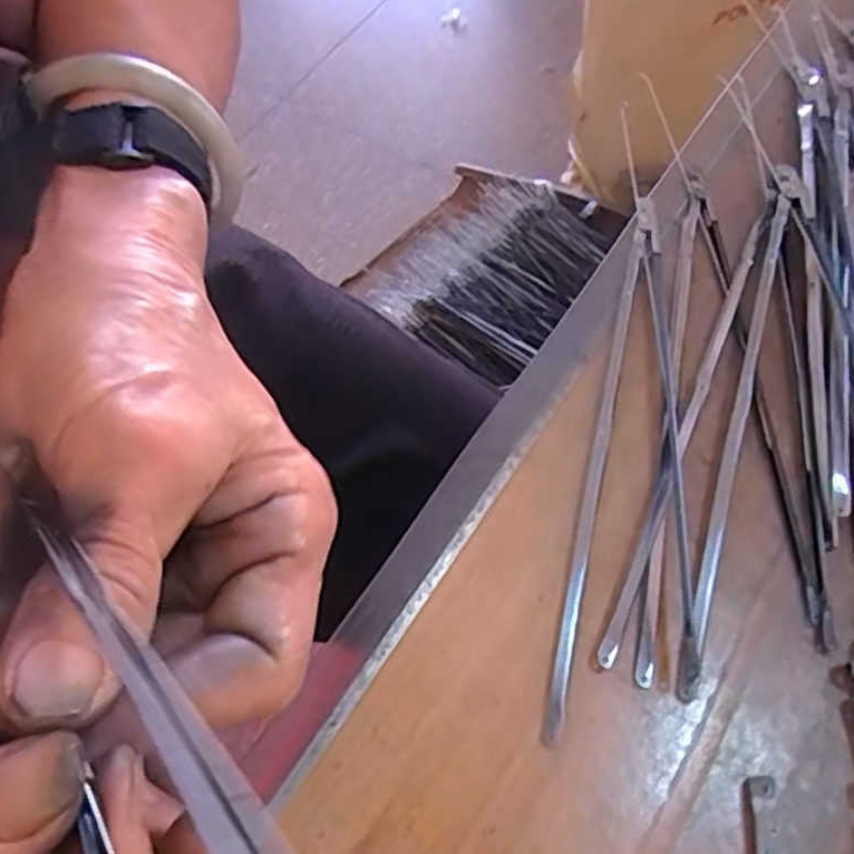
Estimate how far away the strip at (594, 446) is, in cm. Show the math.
Endpoints: (644, 198), (548, 746)
True size ≈ 17.6 cm
Apparent size = sqrt((644 - 548)^2 + (746 - 198)^2) = 556 px
Focal length ≈ 780 px
Depth = focal length * true size / apparent size = 780 * 17.6 / 556 = 24.7 cm
